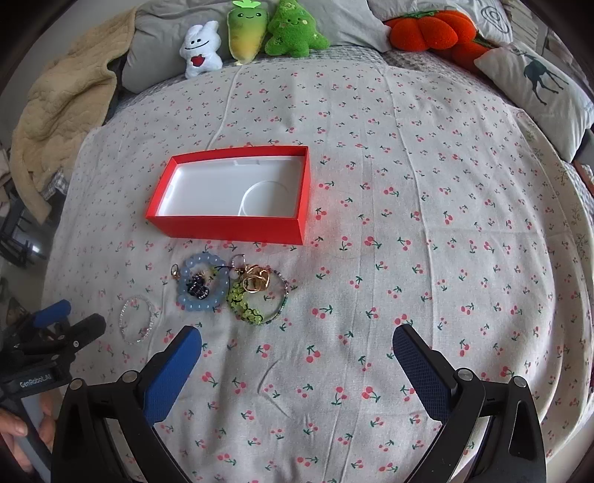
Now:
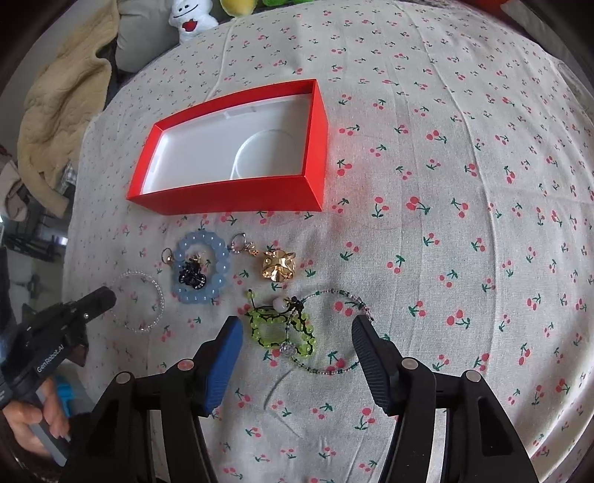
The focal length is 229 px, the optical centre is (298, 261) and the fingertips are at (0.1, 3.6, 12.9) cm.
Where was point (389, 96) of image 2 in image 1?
[358, 159]
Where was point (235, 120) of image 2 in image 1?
[242, 168]
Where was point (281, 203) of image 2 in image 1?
[276, 238]
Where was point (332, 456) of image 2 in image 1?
[315, 432]
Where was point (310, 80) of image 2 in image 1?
[303, 146]
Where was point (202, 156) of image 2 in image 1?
[213, 193]
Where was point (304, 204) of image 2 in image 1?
[291, 239]
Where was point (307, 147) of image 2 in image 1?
[299, 199]
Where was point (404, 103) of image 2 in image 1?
[369, 165]
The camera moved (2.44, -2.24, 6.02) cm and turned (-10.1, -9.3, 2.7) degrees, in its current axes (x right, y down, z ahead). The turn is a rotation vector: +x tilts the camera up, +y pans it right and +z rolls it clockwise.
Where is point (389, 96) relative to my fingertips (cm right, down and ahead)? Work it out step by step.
Same point in image 1: (358, 159)
Lens distortion: too large to triangulate
Depth by eye ≈ 16.5 cm
Right of the camera ≈ 8.7 cm
Down from the camera ≈ -15.8 cm
From the fingertips = (right, down, depth) - fingertips = (8.7, -15.8, 16.5) - (0.1, 3.6, 12.9) = (8.6, -19.4, 3.6) cm
Between the fingers? no
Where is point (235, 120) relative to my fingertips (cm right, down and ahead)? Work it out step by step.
Same point in image 1: (242, 168)
Lens distortion: too large to triangulate
Depth by eye ≈ 16.8 cm
Right of the camera ≈ -5.5 cm
Down from the camera ≈ -12.4 cm
From the fingertips = (right, down, depth) - fingertips = (-5.5, -12.4, 16.8) - (0.1, 3.6, 12.9) = (-5.6, -16.0, 3.9) cm
Between the fingers? no
